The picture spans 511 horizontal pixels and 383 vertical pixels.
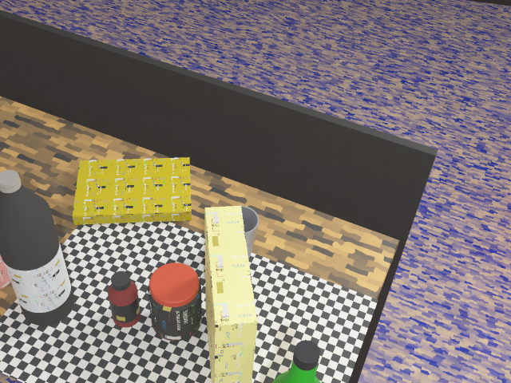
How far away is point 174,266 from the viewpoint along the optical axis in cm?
104.4

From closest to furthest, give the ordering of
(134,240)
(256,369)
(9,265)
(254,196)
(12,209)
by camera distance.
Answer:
(12,209)
(9,265)
(256,369)
(134,240)
(254,196)

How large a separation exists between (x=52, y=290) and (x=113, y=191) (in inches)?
11.64

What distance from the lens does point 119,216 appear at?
1.24 m

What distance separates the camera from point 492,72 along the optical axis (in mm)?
3313

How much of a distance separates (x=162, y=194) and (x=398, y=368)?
1.21 m

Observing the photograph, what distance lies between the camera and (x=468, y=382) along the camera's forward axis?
6.872 ft

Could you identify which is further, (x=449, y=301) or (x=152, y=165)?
(x=449, y=301)

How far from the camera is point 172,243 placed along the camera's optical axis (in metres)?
1.22

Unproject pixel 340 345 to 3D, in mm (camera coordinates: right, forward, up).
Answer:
(144, 1090, -260)

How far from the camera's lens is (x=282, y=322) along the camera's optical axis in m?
1.11

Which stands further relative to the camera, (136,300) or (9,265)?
(136,300)

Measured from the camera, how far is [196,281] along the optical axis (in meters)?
1.03

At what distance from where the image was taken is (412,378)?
2.09 meters

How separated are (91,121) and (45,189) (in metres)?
0.37

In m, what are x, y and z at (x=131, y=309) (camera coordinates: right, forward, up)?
(-0.205, 1.061, -0.194)

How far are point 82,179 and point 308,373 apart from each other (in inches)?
28.44
